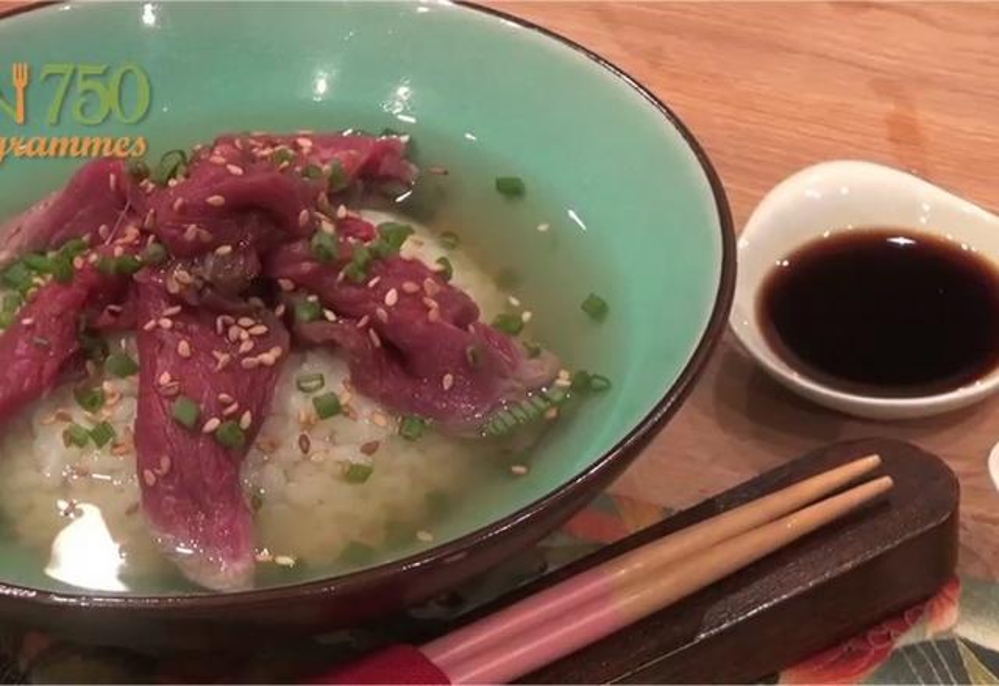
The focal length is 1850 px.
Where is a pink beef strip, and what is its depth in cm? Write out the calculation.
Pixel: (189, 454)
Edges: (161, 273), (208, 585)
Size in pixels = √((208 - 161)² + (585 - 273)²) = 316 px
Physical size ≈ 7.4 cm
Distance = focal length × physical size / size in pixels = 1850 × 7.4 / 316 = 43.3 cm
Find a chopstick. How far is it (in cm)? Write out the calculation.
Pixel: (640, 562)
Edges: (428, 655), (878, 459)
Size in pixels = √((878 - 428)² + (655 - 459)²) = 491 px
Physical size ≈ 11.2 cm
Distance = focal length × physical size / size in pixels = 1850 × 11.2 / 491 = 42.2 cm
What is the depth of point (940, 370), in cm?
49.7
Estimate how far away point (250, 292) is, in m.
0.468
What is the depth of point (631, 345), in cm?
47.8
